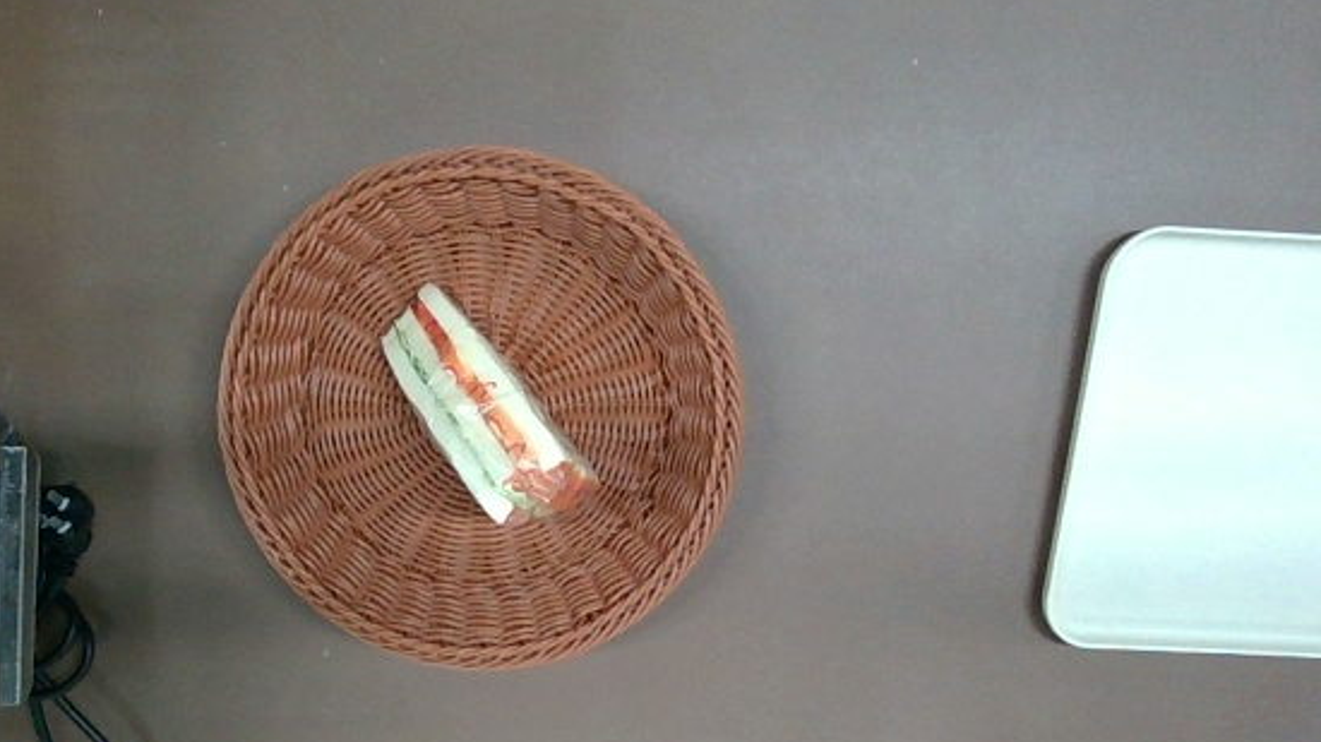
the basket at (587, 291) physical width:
289 mm
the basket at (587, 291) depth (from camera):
543 mm
